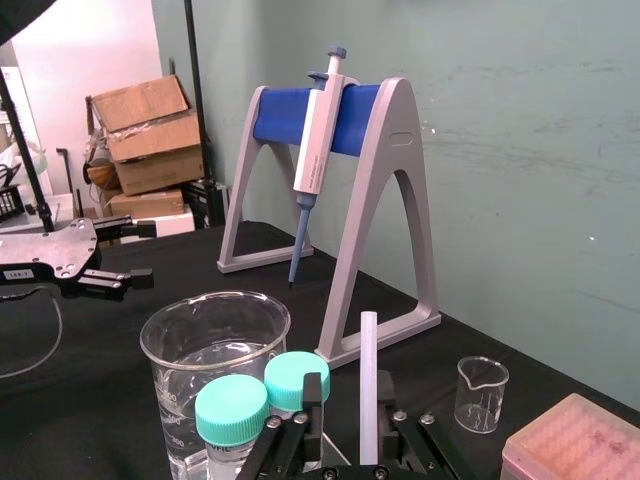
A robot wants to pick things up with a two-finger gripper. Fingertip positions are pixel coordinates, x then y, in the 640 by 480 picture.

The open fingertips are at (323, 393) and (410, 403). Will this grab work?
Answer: No

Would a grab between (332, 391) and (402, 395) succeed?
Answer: No

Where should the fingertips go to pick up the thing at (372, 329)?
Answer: [[348, 463], [377, 345]]

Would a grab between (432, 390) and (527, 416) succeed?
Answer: Yes

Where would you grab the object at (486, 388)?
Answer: [[441, 389], [517, 411]]

